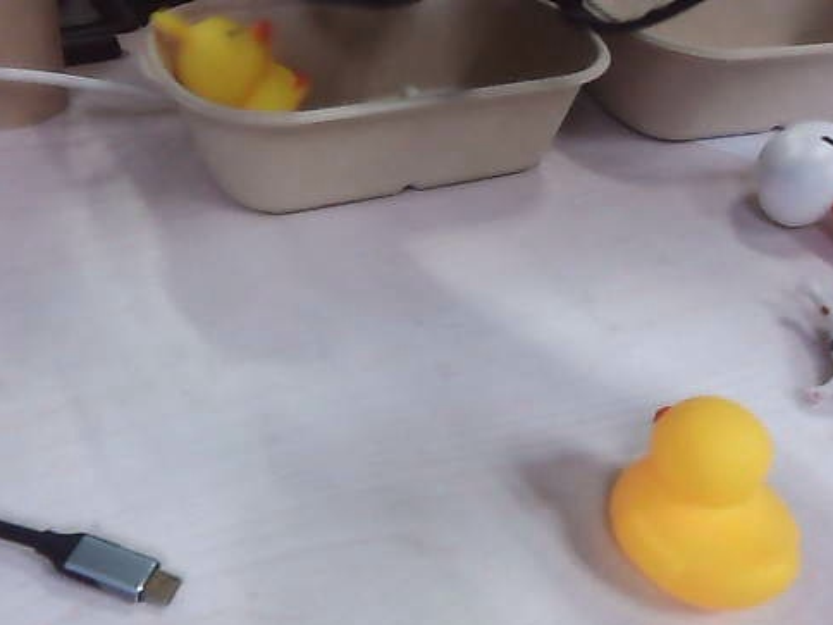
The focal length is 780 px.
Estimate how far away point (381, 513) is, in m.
0.217
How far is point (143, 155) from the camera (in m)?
0.339
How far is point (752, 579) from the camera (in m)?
0.186
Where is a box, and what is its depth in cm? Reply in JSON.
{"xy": [372, 164], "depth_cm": 30.5}
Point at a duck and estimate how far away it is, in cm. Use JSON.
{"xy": [231, 61], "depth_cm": 30.9}
